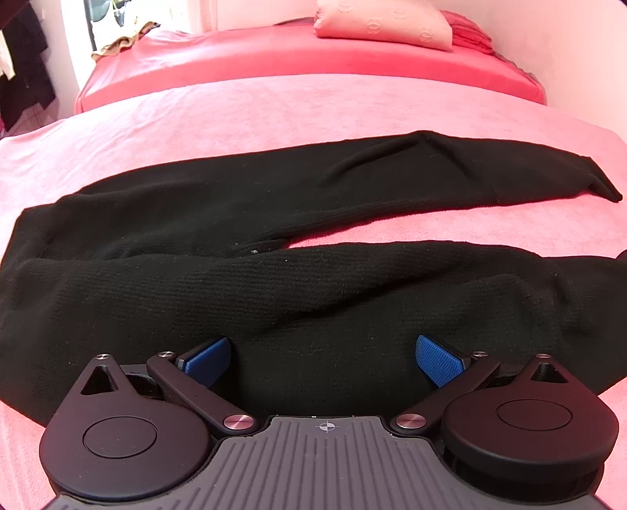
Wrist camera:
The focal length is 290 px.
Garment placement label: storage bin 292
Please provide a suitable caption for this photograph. A gripper with blue pads is positioned before a black garment spread on a pink surface.
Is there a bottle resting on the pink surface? No, there is no bottle on the pink surface.
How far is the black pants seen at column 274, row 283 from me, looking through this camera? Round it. Approximately 15 centimeters.
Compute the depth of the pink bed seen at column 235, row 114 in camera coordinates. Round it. Estimated at 35 centimeters.
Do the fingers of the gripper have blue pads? Yes, the gripper's fingers have blue pads.
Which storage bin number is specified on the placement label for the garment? The placement label specifies storage bin 292.
